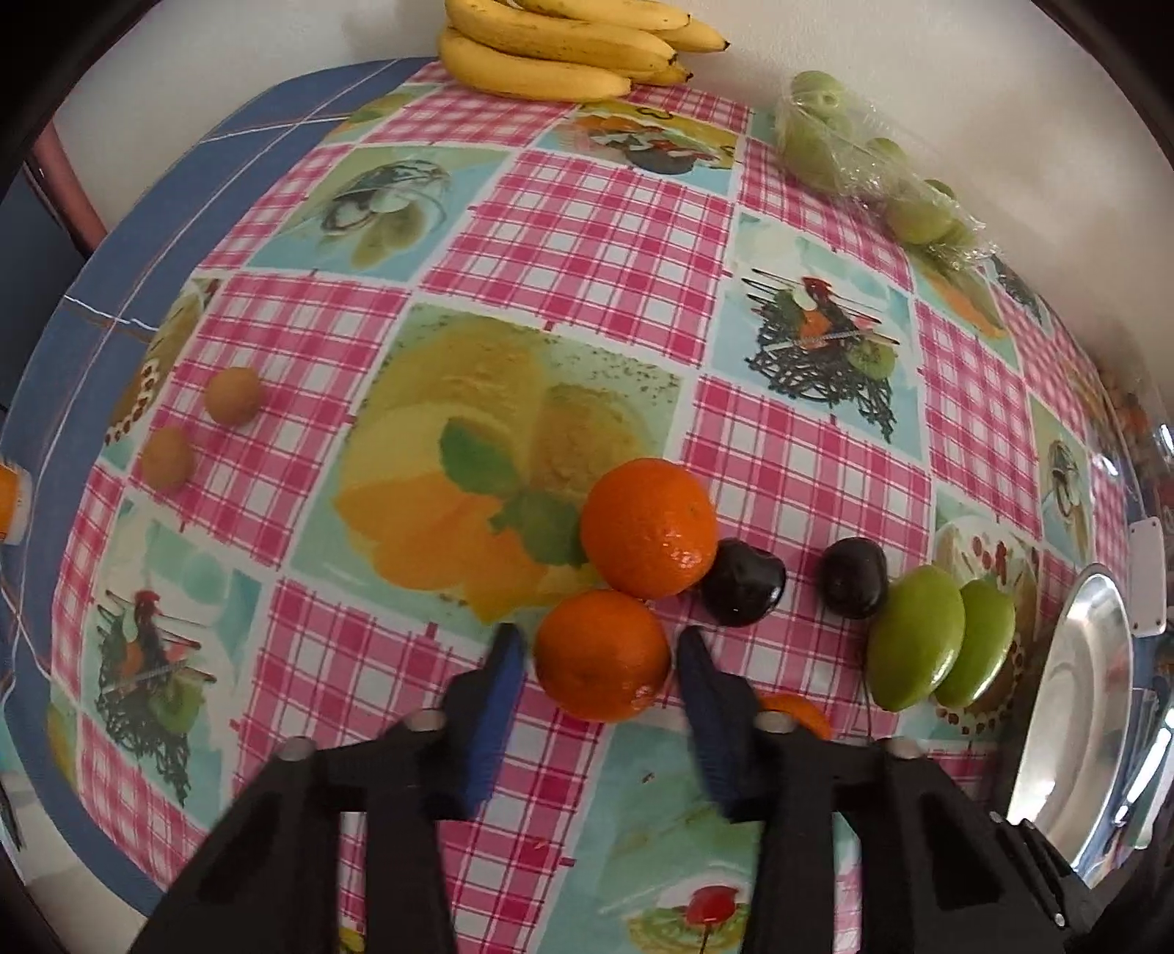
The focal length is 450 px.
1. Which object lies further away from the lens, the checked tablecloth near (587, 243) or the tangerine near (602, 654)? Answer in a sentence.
As for the checked tablecloth near (587, 243) and the tangerine near (602, 654), the farther away is the checked tablecloth.
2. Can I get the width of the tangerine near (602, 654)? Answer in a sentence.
The real width of the tangerine near (602, 654) is roughly 0.036 m.
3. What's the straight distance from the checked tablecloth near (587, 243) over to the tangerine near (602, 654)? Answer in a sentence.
The tangerine near (602, 654) lies at a distance from the checked tablecloth near (587, 243) of about 0.176 m.
